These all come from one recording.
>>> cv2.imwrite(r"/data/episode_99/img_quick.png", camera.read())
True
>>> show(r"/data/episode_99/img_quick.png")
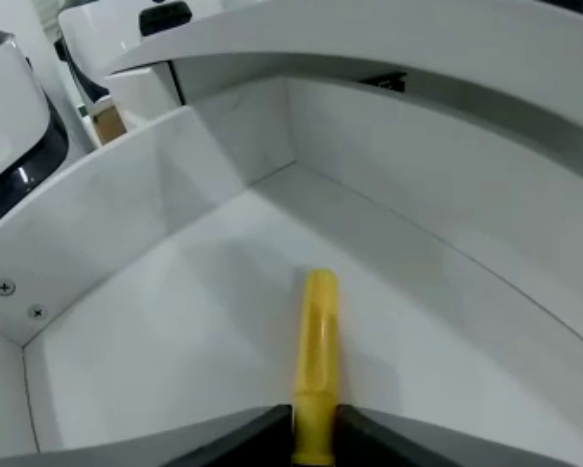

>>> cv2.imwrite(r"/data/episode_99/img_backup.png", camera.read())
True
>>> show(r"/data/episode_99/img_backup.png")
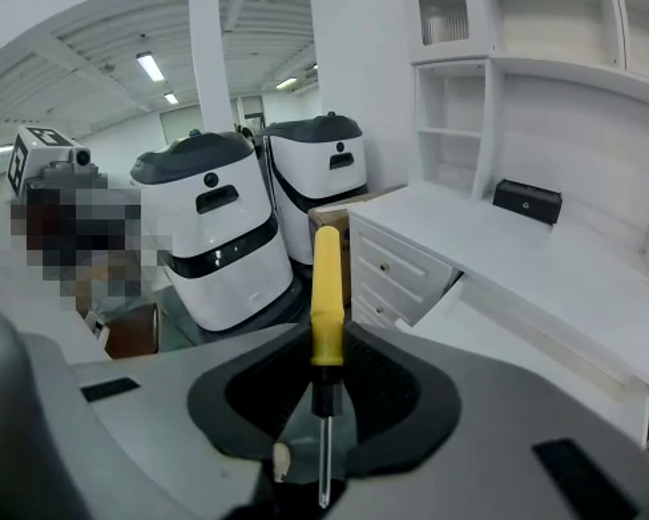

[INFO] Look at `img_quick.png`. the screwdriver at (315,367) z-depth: 105 mm
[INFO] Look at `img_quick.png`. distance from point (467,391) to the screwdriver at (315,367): 67 mm
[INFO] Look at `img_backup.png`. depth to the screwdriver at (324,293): 130 mm
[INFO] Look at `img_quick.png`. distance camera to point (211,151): 188 mm
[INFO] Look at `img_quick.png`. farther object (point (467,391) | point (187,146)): point (187,146)
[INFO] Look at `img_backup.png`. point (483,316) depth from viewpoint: 397 mm
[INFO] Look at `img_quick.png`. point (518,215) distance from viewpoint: 104 mm
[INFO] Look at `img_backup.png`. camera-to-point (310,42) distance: 2171 mm
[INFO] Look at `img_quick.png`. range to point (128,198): 163 mm
